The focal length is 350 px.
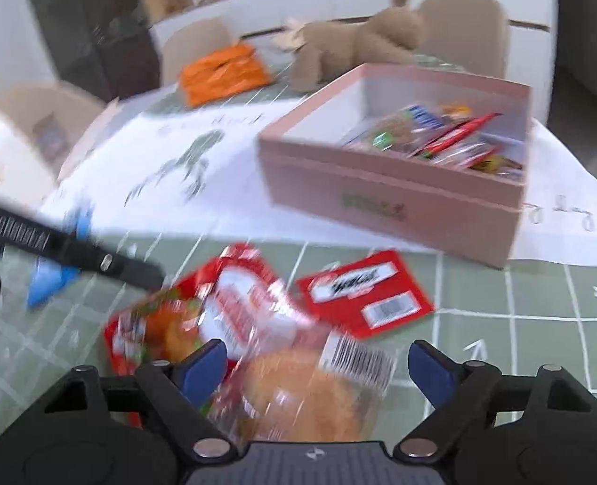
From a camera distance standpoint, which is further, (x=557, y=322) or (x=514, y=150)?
(x=514, y=150)

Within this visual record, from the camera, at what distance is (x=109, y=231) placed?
1.128ft

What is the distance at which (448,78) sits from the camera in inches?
12.38

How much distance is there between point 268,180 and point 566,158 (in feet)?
0.999

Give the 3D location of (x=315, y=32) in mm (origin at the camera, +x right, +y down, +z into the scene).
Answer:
(24, -332, 485)

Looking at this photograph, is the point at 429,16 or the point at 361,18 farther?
the point at 361,18

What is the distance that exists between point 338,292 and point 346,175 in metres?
0.078

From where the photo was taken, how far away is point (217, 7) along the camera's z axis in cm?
119.9

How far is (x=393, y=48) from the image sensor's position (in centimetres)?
45.9

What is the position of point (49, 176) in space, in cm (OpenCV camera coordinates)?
(-44.1, -12.2, 50.1)

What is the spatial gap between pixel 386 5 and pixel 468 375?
1.352m

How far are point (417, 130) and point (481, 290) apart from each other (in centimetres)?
15.9

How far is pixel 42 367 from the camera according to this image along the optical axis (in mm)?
226

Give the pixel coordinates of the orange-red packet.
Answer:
[156,330]

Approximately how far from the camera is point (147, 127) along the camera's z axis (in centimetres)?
56.6

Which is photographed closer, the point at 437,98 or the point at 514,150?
the point at 514,150

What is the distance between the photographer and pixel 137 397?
75 mm

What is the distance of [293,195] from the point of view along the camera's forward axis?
281mm
